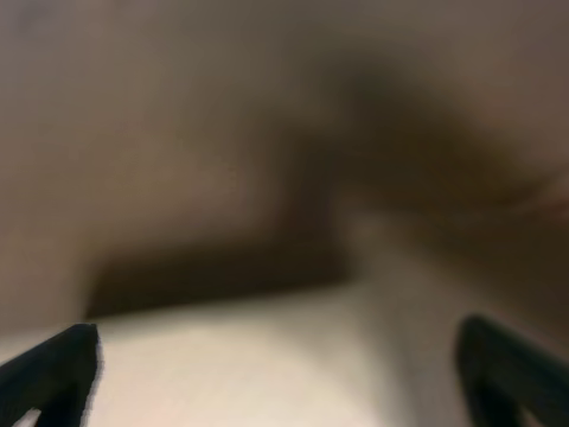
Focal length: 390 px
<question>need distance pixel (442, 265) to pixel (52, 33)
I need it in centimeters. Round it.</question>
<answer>Roughly 39 centimeters in a straight line.</answer>
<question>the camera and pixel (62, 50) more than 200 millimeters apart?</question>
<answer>Yes</answer>
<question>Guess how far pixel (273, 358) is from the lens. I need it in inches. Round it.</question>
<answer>Estimated at 11 inches.</answer>
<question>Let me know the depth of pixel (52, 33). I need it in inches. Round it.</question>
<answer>Looks like 13 inches.</answer>
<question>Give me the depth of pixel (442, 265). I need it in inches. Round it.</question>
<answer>That's 11 inches.</answer>
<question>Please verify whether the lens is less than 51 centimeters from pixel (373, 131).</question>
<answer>Yes</answer>
